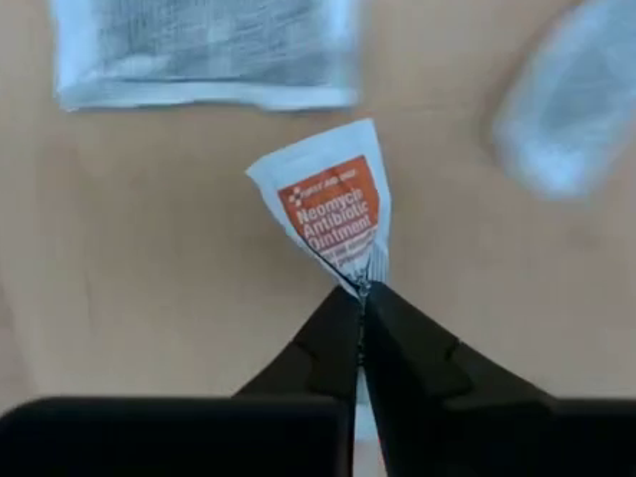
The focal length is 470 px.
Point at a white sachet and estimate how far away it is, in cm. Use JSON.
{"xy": [201, 32], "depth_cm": 9.6}
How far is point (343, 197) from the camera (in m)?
0.10
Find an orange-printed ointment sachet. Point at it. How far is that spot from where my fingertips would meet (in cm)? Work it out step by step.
Where the fingertips would meet: pixel (356, 300), depth ≈ 10.9 cm
Orange-printed ointment sachet: pixel (330, 219), depth ≈ 10.6 cm
Forward = object depth - fingertip depth = 10.6 - 10.9 = -0.3 cm
Right of the fingertips ≈ -0.6 cm
Down from the fingertips ≈ -1.9 cm
Distance = √(forward² + right² + down²) = √((-0.3)² + (-0.6)² + (-1.9)²) = 2.0 cm
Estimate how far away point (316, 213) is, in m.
0.11
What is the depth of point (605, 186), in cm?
11.1
